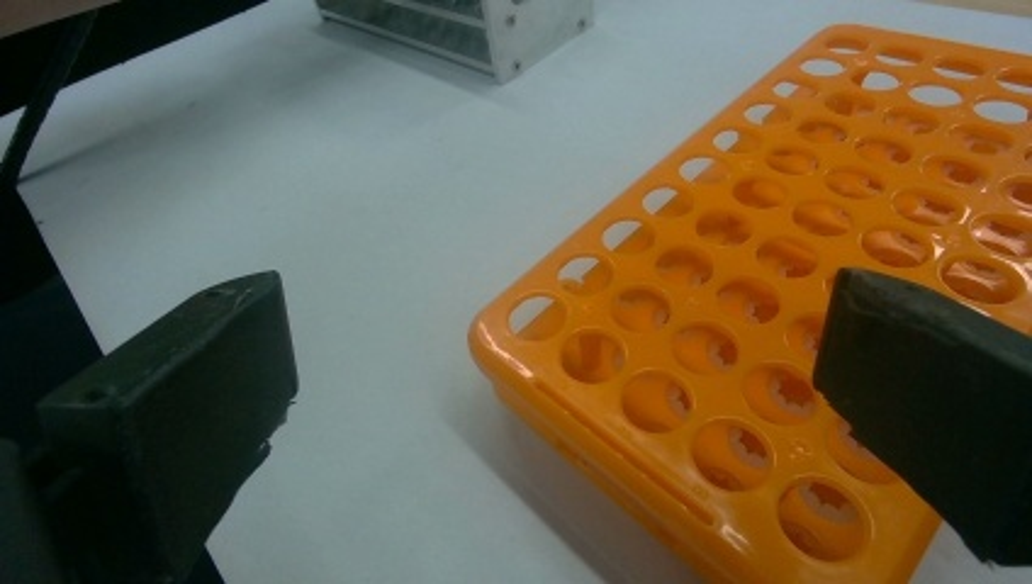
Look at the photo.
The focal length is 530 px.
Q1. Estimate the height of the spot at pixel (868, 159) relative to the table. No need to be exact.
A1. around 5 cm

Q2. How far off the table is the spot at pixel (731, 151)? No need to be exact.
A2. around 5 cm

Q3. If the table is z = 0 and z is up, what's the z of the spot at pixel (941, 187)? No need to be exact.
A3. around 5 cm

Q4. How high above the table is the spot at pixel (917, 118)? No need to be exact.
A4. around 5 cm

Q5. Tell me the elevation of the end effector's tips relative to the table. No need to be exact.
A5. around 9 cm

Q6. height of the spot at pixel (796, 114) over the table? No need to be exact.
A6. around 5 cm

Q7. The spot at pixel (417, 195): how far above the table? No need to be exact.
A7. around 0 cm

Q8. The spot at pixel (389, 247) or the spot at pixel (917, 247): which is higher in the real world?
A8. the spot at pixel (917, 247)

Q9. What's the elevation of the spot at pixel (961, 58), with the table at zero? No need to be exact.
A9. around 5 cm

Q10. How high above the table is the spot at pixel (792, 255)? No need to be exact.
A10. around 5 cm

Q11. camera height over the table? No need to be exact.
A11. around 18 cm

